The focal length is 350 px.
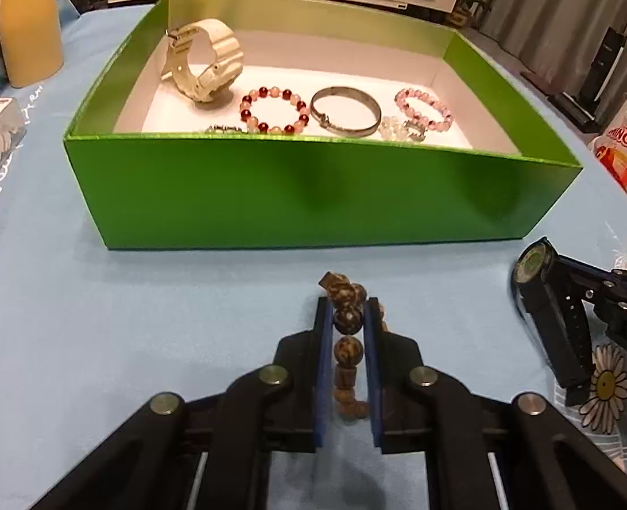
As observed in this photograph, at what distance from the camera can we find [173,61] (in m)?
0.236

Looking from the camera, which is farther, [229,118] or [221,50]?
[229,118]

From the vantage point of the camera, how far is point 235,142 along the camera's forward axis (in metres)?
0.124

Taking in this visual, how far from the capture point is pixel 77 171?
12.0cm

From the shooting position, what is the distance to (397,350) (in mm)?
89

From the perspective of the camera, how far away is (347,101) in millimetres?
281

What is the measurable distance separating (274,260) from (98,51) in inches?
12.31

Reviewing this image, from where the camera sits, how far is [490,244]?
0.724 ft

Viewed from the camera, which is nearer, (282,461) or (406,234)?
(282,461)

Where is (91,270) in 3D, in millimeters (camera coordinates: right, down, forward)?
(-116, 11, 158)

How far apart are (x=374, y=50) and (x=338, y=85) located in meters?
0.060

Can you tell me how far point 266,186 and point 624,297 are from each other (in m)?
0.193

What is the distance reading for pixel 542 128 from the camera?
196 millimetres

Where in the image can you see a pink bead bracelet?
(424, 109)

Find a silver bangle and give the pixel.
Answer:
(346,112)

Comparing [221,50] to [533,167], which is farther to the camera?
[221,50]

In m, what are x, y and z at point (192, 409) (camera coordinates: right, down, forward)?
(-0.029, 0.037, 0.074)

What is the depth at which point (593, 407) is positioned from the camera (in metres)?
0.157

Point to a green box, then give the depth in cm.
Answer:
(317, 192), 15.4 cm

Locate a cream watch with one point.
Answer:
[202, 57]

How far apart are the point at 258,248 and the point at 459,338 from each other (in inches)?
4.65

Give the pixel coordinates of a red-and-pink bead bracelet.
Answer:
(274, 112)
